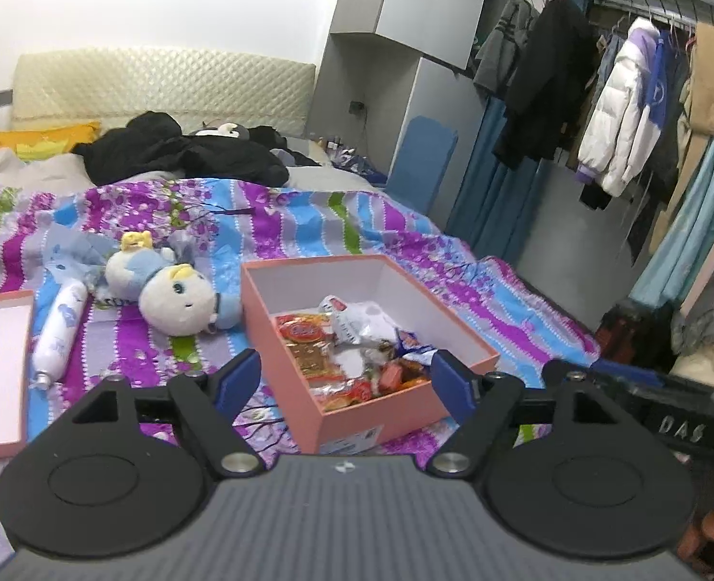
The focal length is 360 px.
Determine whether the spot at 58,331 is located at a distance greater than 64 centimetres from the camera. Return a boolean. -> false
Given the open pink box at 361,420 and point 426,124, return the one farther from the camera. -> point 426,124
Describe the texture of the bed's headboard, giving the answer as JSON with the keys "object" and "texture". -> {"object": "headboard", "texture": "quilted diamonds"}
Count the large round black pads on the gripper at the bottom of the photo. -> Two
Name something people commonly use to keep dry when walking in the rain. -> An umbrella
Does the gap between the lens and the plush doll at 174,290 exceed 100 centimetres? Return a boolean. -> false
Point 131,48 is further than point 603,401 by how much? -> 120.5 centimetres
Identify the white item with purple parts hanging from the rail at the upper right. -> It is a puffy jacket.
